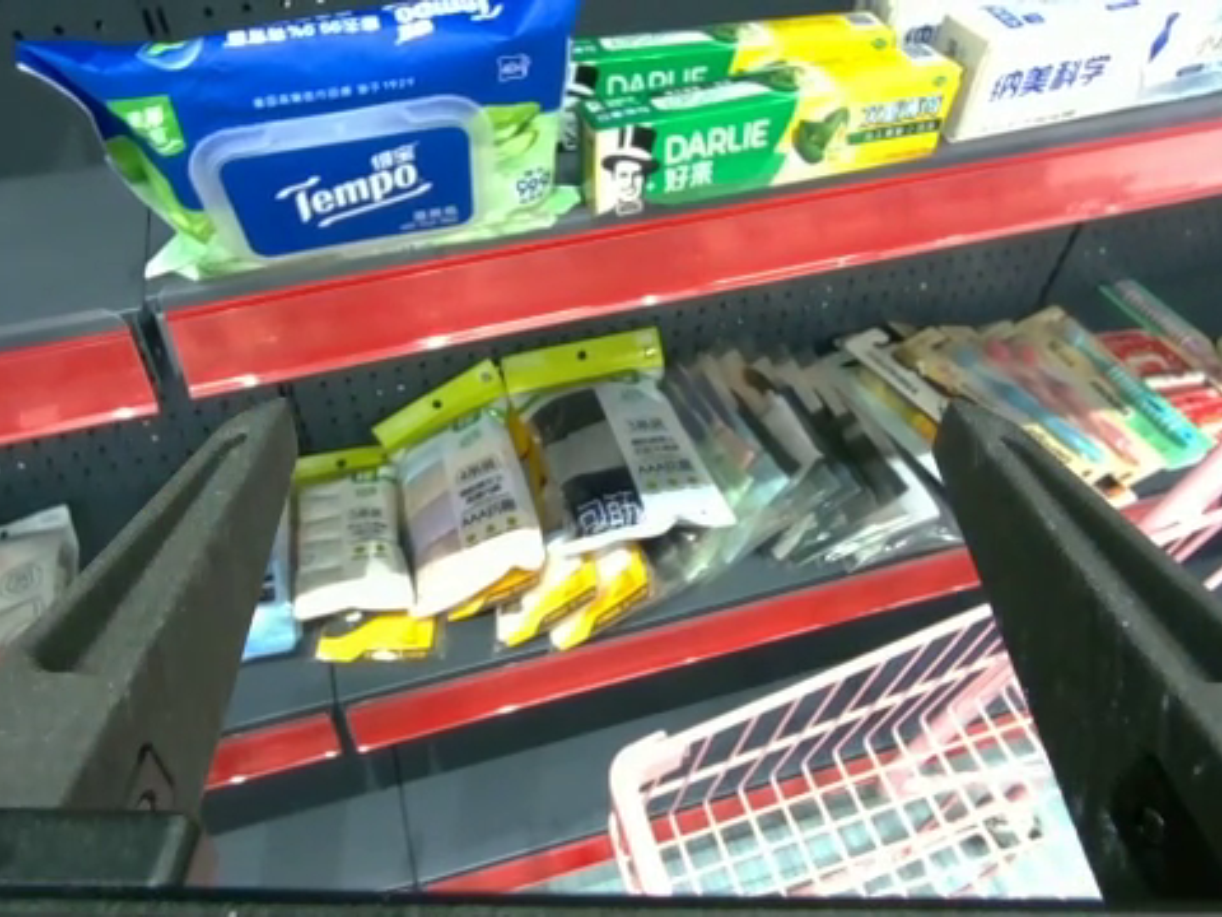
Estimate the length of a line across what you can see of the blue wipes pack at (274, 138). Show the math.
Real span ≈ 16.2 cm
Edges: (111, 156), (559, 109)
Apparent span = sqrt((559 - 111)^2 + (156 - 109)^2) = 450 px
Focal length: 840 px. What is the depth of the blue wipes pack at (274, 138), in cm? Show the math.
Distance from the camera = focal length * real span / apparent span = 840 * 16.2 / 450 = 30.2 cm
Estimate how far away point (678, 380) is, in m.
0.77
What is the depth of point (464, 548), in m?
0.67
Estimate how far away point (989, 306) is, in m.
0.90
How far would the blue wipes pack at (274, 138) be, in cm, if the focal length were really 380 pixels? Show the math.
Distance from the camera = focal length * real span / apparent span = 380 * 16.2 / 450 = 13.7 cm
